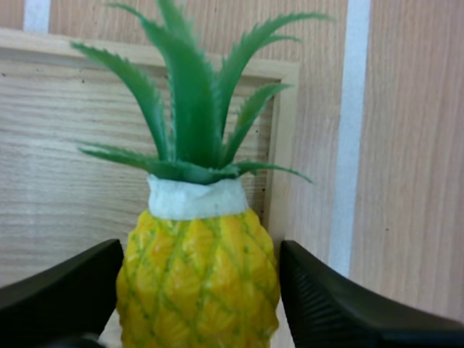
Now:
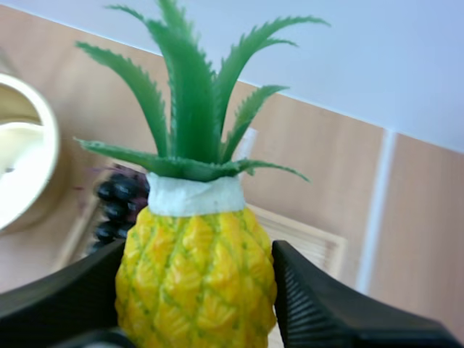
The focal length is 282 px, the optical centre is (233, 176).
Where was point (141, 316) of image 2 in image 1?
moved
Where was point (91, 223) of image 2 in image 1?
out of view
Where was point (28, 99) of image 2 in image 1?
out of view
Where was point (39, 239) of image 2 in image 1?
out of view
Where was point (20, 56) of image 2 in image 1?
out of view
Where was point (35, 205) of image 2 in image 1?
out of view
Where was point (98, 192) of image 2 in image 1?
out of view
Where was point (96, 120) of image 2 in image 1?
out of view
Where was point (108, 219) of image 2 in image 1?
out of view
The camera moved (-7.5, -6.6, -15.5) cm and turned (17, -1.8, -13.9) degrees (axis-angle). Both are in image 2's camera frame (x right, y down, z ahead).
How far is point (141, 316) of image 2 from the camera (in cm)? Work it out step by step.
In image 1: it moved, so can't triangulate
Depth ≈ 8.5 cm
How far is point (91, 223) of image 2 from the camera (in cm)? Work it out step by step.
In image 1: out of view, so can't triangulate
Depth ≈ 28.9 cm
